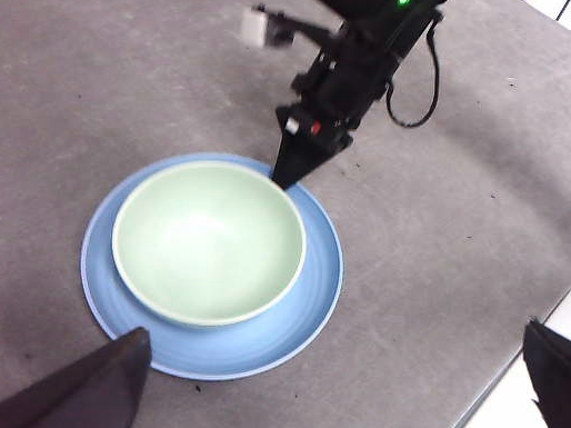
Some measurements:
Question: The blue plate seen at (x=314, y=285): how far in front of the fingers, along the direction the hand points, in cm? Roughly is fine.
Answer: Around 29 centimetres forward.

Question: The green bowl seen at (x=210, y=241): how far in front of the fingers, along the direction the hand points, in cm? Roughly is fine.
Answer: Around 31 centimetres forward.

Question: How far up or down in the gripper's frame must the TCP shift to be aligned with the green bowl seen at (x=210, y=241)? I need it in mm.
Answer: You'd move 107 millimetres down.

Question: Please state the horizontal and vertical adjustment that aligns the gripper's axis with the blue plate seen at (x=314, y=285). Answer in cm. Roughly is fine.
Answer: It's 2 centimetres left and 14 centimetres down.

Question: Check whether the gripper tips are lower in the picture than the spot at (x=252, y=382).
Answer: No.

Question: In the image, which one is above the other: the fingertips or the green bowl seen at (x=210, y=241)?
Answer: In the image, the green bowl seen at (x=210, y=241) is above the fingertips.

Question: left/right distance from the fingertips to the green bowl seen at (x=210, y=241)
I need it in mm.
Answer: From here, 116 millimetres left.

